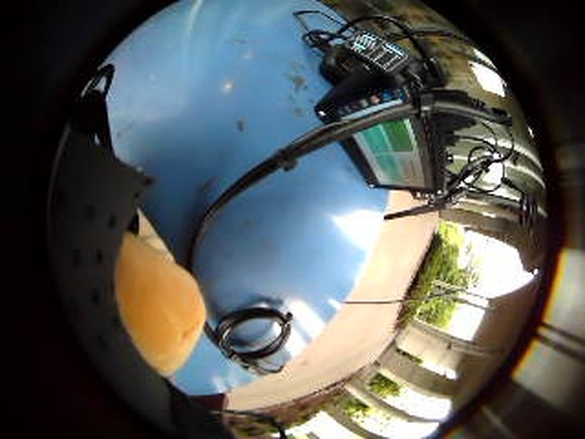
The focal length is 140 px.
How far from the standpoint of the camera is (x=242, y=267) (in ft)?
0.378

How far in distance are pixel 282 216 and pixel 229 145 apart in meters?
0.077

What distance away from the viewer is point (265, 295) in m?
0.132

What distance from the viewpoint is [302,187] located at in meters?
0.135

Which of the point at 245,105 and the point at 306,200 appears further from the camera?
the point at 306,200

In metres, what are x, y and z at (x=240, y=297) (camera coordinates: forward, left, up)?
(0.118, 0.056, -0.086)

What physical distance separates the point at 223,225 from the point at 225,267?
0.038m

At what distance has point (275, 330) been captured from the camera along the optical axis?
14.1cm

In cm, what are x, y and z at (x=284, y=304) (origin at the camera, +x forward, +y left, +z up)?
(14.2, 1.5, -10.9)

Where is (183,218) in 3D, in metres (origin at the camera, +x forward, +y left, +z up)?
(0.084, 0.085, -0.005)

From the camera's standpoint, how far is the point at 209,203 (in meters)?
0.094

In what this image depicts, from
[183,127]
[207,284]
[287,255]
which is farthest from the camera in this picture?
[287,255]

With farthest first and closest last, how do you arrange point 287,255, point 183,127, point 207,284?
point 287,255, point 207,284, point 183,127

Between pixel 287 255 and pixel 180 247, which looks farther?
pixel 287 255

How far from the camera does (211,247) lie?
10.1cm

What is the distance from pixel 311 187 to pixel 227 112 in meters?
0.104

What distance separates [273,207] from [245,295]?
93 millimetres

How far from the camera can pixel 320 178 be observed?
0.145 meters

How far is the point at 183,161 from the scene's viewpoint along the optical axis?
78 millimetres

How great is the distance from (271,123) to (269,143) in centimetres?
1.9

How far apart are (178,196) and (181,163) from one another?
0.024 metres

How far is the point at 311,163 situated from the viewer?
137mm
